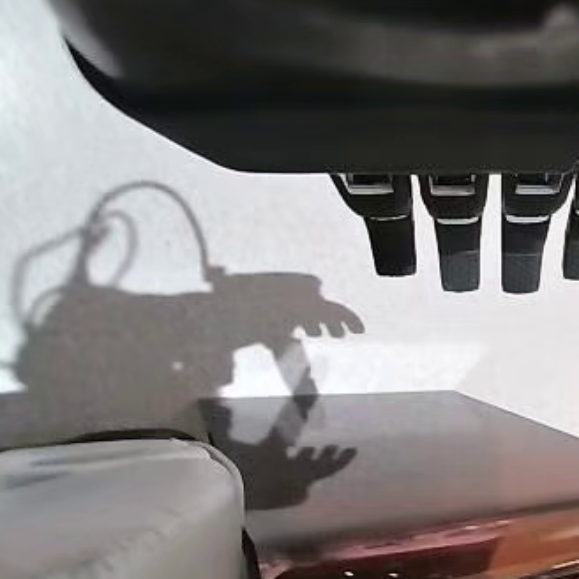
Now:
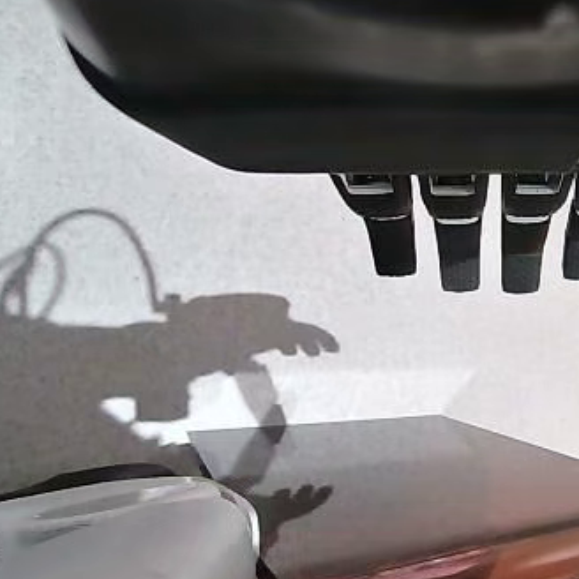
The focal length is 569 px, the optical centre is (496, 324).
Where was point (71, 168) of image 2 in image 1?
[130, 144]
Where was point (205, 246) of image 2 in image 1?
[252, 222]
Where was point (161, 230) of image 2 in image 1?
[212, 205]
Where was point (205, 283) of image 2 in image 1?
[249, 259]
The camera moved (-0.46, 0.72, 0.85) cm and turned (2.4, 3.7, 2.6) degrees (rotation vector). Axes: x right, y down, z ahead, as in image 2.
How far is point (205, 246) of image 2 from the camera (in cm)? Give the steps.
Same point in image 1: (252, 222)
Lens distortion: small
Without the rotation = (252, 222) rotated by (-2.4, -3.7, -2.6) degrees = (205, 256)
Parallax in y = 256 − 246 = 10 px
Pixels from centre = 256 − 324 = -68 px
Depth = (focal length × move down − pixels from centre × move ahead) ÷ parallax = (569 × 0.72 − (-68) × 0.85) ÷ 10 = (409.68 − (-57.8)) ÷ 10 = 467.48 ÷ 10 = 46.7 cm
